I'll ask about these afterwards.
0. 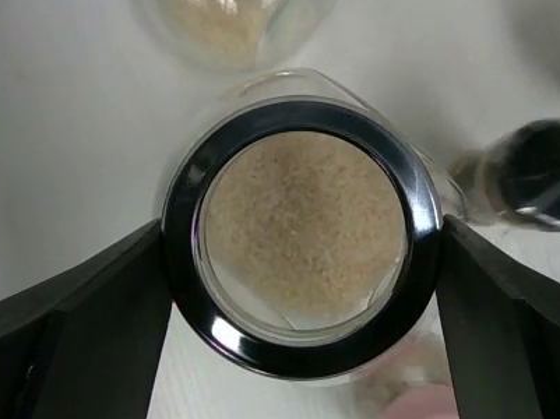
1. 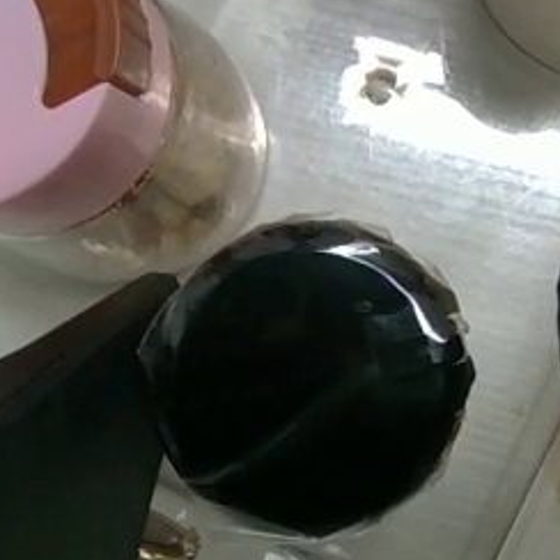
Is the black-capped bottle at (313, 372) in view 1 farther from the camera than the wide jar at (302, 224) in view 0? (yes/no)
no

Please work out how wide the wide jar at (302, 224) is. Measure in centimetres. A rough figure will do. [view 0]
about 7 cm

